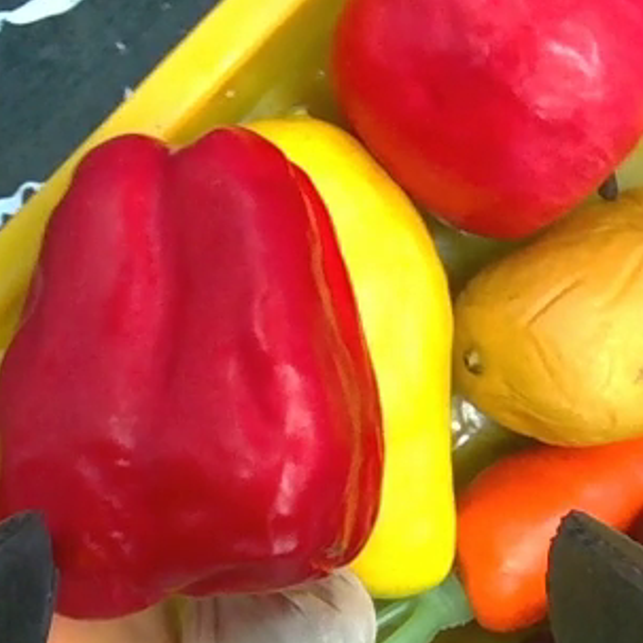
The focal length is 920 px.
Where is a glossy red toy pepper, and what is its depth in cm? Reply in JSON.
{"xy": [185, 414], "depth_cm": 15.1}
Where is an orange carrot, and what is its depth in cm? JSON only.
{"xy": [603, 478], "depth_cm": 24.2}
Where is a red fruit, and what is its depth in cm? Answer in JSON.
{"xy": [510, 39], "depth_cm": 18.6}
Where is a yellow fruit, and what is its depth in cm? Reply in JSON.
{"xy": [622, 319], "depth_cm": 20.9}
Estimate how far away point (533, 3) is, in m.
0.184
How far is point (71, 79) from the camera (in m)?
0.245
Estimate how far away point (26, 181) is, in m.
0.248
